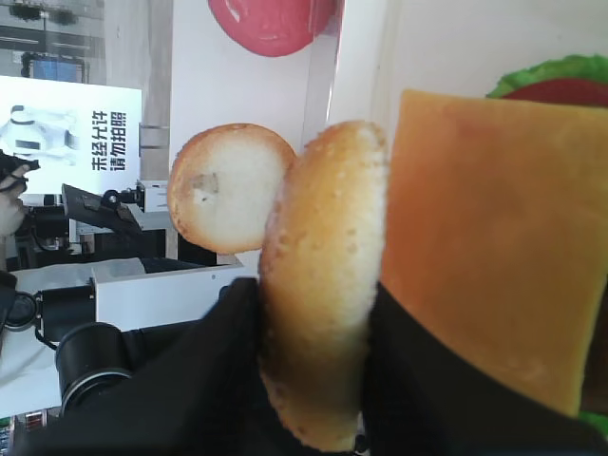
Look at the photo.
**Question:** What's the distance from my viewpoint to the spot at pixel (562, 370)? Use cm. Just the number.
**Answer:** 12.9

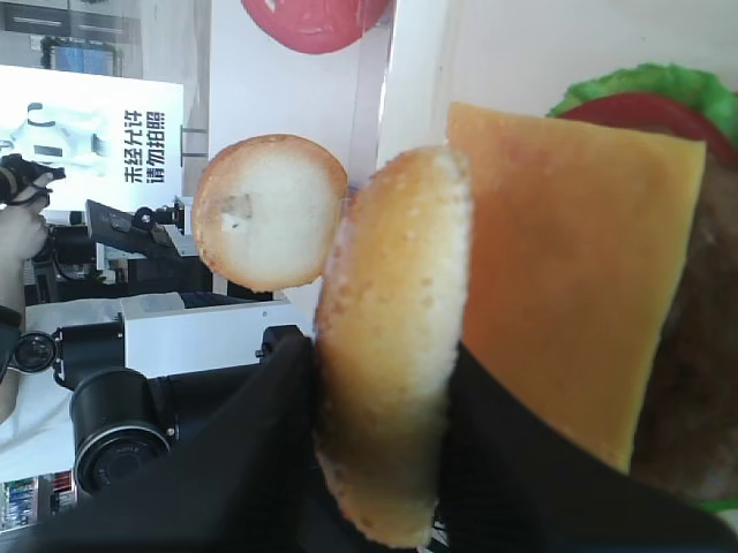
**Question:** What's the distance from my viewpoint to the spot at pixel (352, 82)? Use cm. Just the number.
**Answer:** 35.3

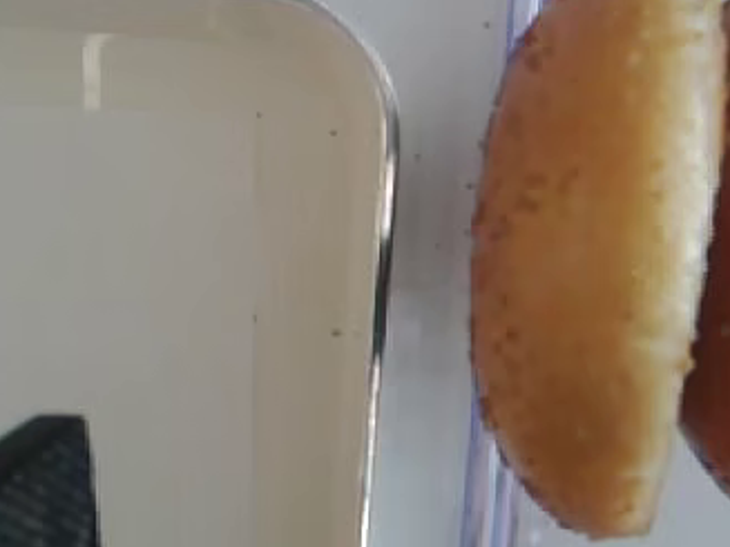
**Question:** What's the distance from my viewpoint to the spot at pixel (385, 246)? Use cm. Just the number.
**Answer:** 23.3

